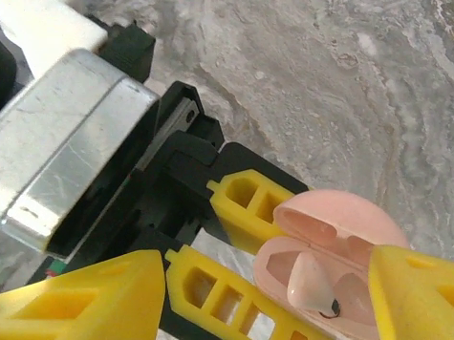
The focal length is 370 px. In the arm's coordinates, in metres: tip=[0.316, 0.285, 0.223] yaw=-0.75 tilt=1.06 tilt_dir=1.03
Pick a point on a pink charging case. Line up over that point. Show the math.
Pink charging case: pixel (338, 226)
Spot straight below the gripper: (295, 282)
Gap right in the image ≈ 0.016 m
Gap up in the image ≈ 0.014 m
Image right, in the arm's axes = (cos(yaw), sin(yaw)) = (cos(-0.75), sin(-0.75)) = (0.732, -0.682)
Image up, in the arm's axes = (-sin(yaw), cos(yaw)) = (0.682, 0.732)
Move = gap right × image right + gap up × image up = 0.016 × (0.732, -0.682) + 0.014 × (0.682, 0.732) = (0.021, -0.001) m
Target = tip + move = (0.316, 0.285) + (0.021, -0.001) = (0.337, 0.284) m
Length of the move = √(0.021² + (-0.001)²) = 0.021 m
Lined up before moving (within 0.02 m)? 0.021 ≥ 0.02, so no
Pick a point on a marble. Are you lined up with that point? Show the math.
Marble: pixel (370, 38)
Spot straight below the gripper: (295, 282)
Gap right in the image ≈ 0.041 m
Gap up in the image ≈ 0.252 m
Image right, in the arm's axes = (cos(yaw), sin(yaw)) = (cos(-0.75), sin(-0.75)) = (0.732, -0.682)
Image up, in the arm's axes = (-sin(yaw), cos(yaw)) = (0.682, 0.732)
Move = gap right × image right + gap up × image up = 0.041 × (0.732, -0.682) + 0.252 × (0.682, 0.732) = (0.202, 0.157) m
Target = tip + move = (0.316, 0.285) + (0.202, 0.157) = (0.518, 0.442) m
Length of the move = √(0.202² + 0.157²) = 0.256 m
Lined up (within 0.02 m)? 0.256 ≥ 0.02, so no
